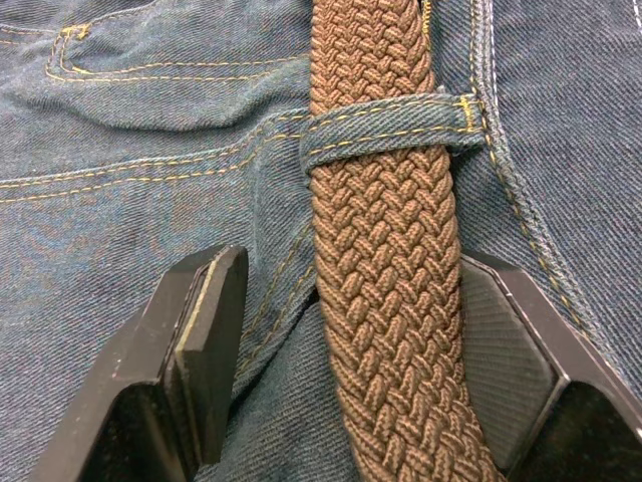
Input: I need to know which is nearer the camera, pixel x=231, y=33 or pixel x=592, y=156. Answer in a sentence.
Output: When pixel x=231, y=33 and pixel x=592, y=156 are compared by distance to the camera, the closer is pixel x=592, y=156.
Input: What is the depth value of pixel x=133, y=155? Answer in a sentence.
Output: Pixel x=133, y=155 sits 0.127 meters from the camera.
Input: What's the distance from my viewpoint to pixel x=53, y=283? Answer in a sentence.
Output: Looking through the camera, pixel x=53, y=283 is about 0.111 meters away.
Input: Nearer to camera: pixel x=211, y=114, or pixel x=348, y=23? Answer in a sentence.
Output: Of pixel x=348, y=23 and pixel x=211, y=114, the one nearer the lens is pixel x=348, y=23.
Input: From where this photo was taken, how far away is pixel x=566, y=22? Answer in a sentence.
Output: From the lens, pixel x=566, y=22 is about 0.103 meters away.
